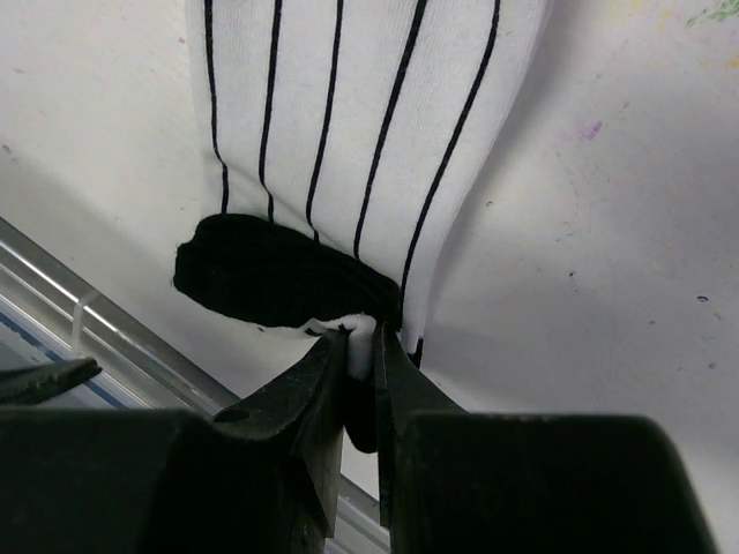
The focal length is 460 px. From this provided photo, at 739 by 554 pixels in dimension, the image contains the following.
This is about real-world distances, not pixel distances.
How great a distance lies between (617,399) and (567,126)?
8.6cm

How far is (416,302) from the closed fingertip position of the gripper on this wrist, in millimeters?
21

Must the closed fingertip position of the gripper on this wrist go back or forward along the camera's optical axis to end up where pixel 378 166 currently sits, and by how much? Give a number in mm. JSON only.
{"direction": "back", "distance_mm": 25}

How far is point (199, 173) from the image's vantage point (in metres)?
0.15

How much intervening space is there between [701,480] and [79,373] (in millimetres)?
187

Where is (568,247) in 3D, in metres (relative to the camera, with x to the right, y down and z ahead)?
(0.050, -0.007, 0.118)

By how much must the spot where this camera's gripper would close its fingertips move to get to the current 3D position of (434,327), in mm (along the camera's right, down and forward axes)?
(24, -1, 1)

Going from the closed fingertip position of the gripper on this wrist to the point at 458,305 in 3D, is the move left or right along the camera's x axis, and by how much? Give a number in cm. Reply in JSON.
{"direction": "right", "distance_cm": 3.0}

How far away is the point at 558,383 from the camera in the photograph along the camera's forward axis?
0.14 meters

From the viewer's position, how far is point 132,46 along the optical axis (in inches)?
5.35

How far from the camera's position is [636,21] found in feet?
0.29

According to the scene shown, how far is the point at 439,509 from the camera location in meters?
0.03

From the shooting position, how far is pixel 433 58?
104mm

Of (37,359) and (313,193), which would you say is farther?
(37,359)

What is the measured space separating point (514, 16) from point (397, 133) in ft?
0.12

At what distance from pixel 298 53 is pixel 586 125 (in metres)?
0.07

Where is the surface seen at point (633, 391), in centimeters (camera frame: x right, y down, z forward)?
(7.6, 3.5, 13.4)

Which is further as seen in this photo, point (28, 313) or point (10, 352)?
point (10, 352)

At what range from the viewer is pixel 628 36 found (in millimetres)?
90

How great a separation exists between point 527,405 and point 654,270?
0.208 feet

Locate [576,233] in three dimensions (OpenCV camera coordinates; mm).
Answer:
(51, -10, 116)

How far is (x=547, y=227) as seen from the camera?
4.63 inches

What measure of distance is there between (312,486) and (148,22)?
0.438 ft

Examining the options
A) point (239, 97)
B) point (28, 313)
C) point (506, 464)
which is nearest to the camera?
point (506, 464)

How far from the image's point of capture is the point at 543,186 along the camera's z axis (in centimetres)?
11.3

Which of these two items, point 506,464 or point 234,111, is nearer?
point 506,464

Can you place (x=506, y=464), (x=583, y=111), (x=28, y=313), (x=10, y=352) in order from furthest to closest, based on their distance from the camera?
1. (x=10, y=352)
2. (x=28, y=313)
3. (x=583, y=111)
4. (x=506, y=464)
